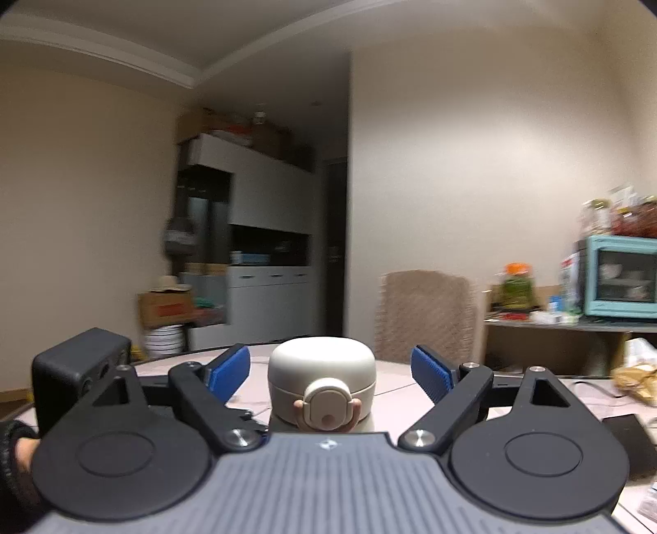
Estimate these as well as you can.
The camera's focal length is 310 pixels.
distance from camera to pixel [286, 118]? 256.9 cm from the camera.
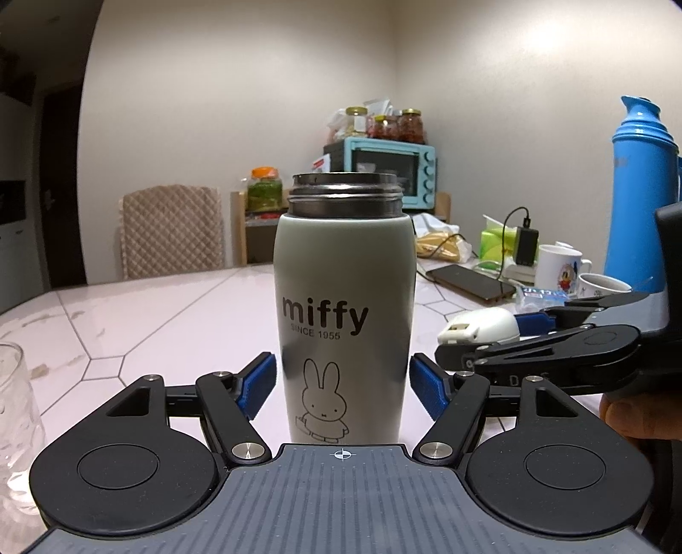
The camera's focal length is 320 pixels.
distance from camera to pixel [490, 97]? 100.3 cm from the camera.
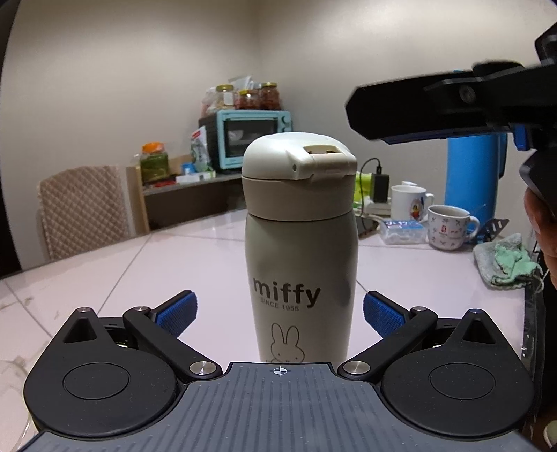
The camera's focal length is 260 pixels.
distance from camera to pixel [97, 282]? 36.6 cm from the camera.
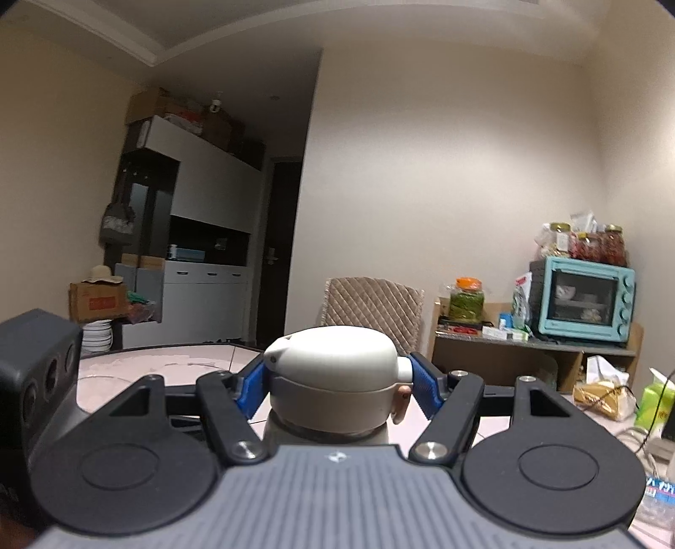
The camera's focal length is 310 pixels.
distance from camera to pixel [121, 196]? 190.6 cm from the camera.
